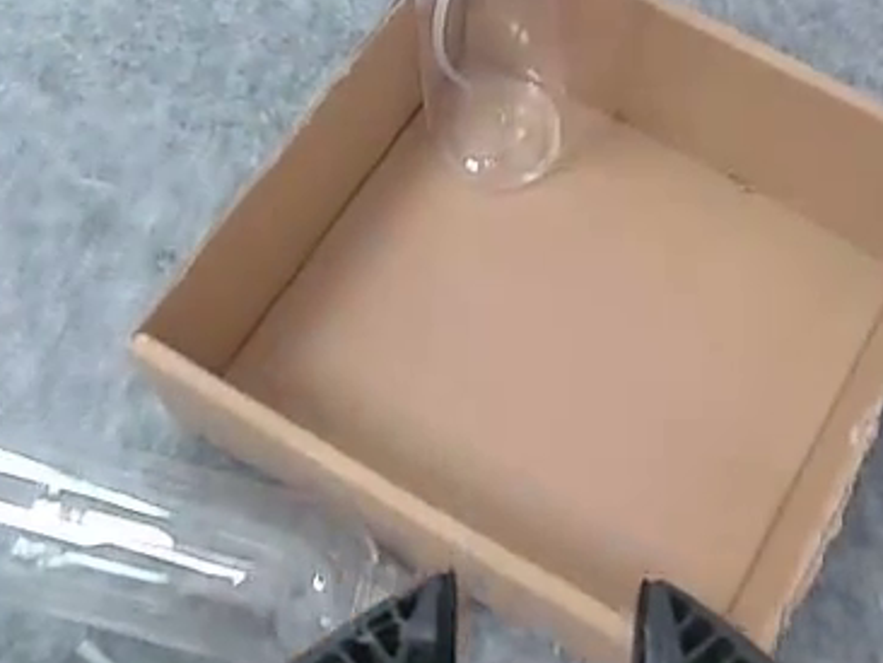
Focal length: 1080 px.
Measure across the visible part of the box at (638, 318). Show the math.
Actual size ≈ 17.1 cm
Edges: (314, 107), (861, 464)
Apparent size = √((861 − 314)² + (464 − 107)²) = 653 px
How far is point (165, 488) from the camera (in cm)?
29.1
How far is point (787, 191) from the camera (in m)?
0.330
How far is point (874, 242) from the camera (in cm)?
32.7
